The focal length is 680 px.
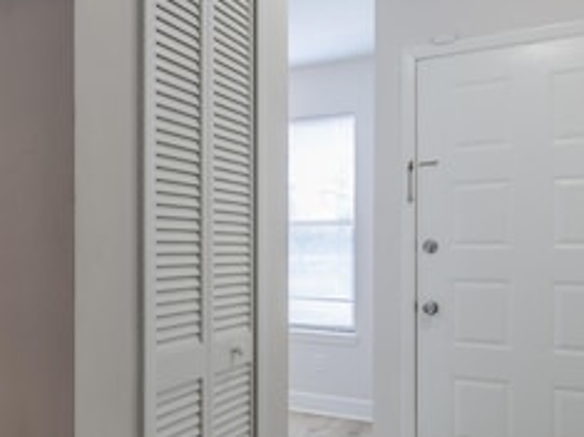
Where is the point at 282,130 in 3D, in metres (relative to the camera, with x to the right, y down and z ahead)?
(-0.06, -0.29, 2.36)

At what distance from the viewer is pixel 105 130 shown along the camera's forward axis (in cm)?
136

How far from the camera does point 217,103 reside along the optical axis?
1.91 metres

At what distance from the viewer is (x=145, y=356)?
1.48 m

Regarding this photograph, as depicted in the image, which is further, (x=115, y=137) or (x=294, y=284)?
(x=294, y=284)

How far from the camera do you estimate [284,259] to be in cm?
235

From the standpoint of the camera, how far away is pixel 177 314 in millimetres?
1662

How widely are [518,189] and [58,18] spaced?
262 cm

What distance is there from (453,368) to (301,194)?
216 cm

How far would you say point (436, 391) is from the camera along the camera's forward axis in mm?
3557

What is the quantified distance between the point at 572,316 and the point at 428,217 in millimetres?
737

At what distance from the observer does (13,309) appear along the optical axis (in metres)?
1.29

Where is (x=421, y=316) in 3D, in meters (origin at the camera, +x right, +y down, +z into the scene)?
(0.58, 0.49, 3.60)

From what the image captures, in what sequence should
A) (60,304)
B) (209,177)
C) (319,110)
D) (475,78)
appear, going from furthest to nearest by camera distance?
(319,110), (475,78), (209,177), (60,304)

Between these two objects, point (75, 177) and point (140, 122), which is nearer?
point (75, 177)

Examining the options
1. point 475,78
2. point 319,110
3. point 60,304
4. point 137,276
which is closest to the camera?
point 60,304

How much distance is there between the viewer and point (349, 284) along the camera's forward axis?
5.22m

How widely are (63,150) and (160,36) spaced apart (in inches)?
18.9

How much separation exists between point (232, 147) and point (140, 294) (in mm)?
659

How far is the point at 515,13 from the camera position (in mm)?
3517

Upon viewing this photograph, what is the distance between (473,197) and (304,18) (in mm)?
1540

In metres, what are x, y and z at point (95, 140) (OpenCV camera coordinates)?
(-0.40, -0.16, 1.33)
